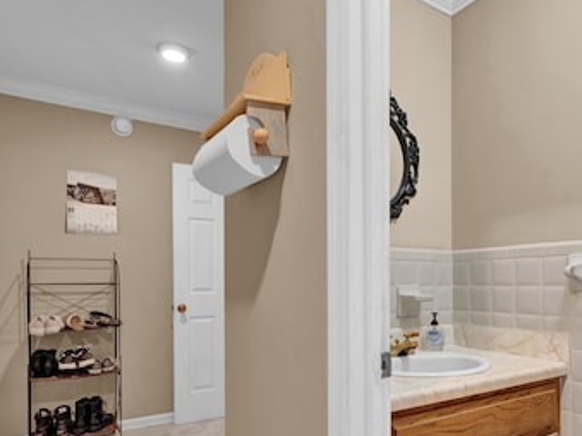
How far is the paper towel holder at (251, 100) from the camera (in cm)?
116.9
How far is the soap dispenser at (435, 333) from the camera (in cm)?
199.1
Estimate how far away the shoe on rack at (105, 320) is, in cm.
325.0
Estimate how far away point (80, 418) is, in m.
3.109
